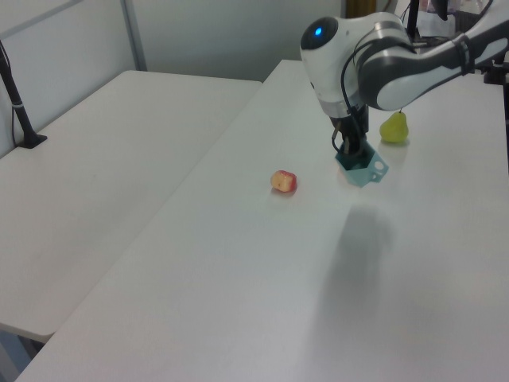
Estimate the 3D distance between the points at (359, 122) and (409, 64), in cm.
21.3
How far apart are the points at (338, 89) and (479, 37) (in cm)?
23.8
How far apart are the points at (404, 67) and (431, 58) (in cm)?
4.3
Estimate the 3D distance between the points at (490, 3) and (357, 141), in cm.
35.9
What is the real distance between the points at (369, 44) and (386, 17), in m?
0.066
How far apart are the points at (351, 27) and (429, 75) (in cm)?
14.9
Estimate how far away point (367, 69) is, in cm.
76.9
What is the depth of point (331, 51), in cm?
79.3
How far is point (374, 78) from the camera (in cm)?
75.4
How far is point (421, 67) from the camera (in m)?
0.740
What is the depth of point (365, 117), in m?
0.953
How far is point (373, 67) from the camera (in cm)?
75.8
